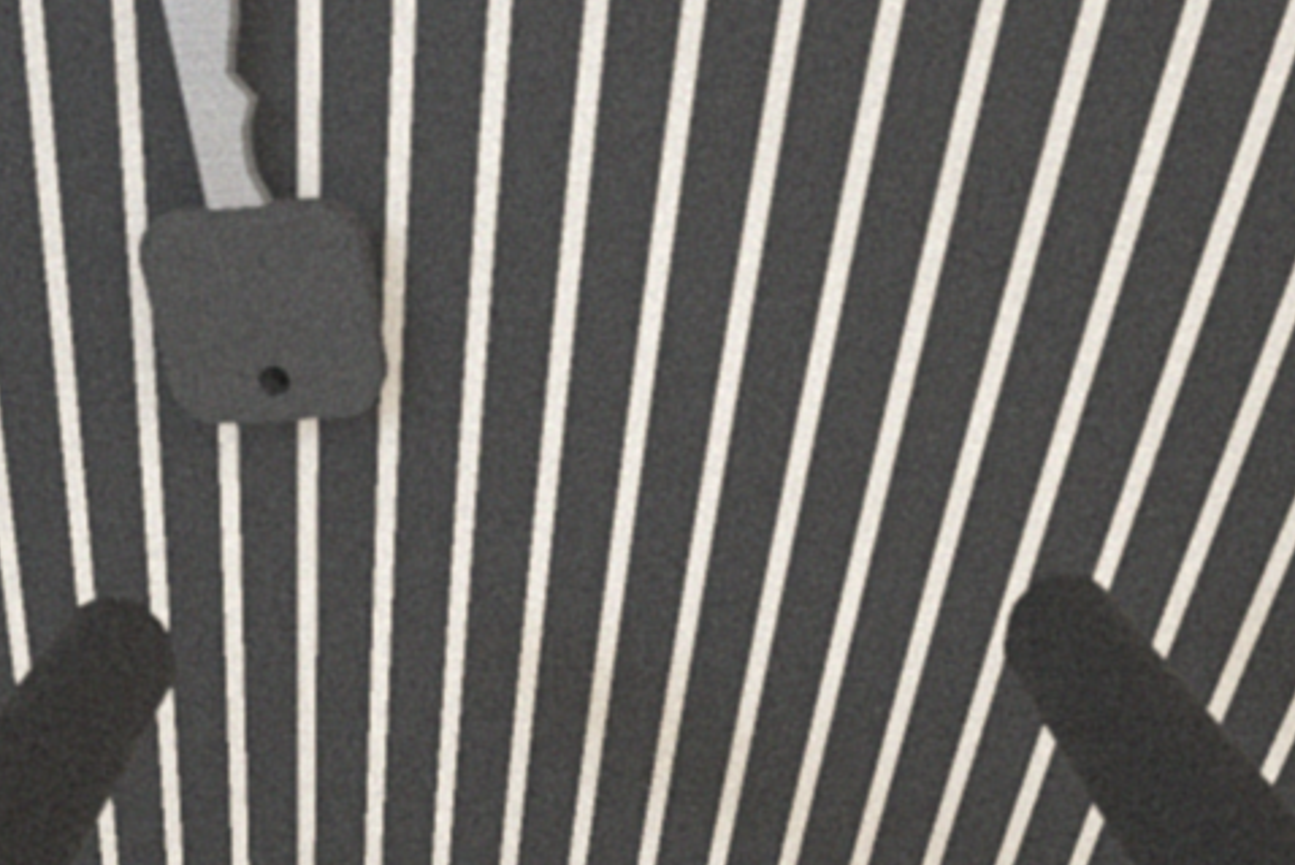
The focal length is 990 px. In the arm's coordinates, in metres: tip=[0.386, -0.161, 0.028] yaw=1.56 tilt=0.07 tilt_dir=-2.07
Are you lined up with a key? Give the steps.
Key: at (250, 248)
Spot straight below the gripper: (599, 495)
Error right in the image: about -0.039 m
Error up in the image: about 0.034 m
Image right, in the arm's axes = (cos(yaw), sin(yaw)) = (cos(1.56), sin(1.56)) = (0.011, 1.000)
Image up, in the arm's axes = (-sin(yaw), cos(yaw)) = (-1.000, 0.011)
Move = error right * image right + error up * image up = -0.039 * (0.011, 1.000) + 0.034 * (-1.000, 0.011) = (-0.034, -0.039) m
Target = tip + move = (0.386, -0.161) + (-0.034, -0.039) = (0.352, -0.200) m
Distance to move = sqrt((-0.034)^2 + (-0.039)^2) = 0.052 m
Lined up (within 0.02 m)? 0.052 >= 0.02, so no
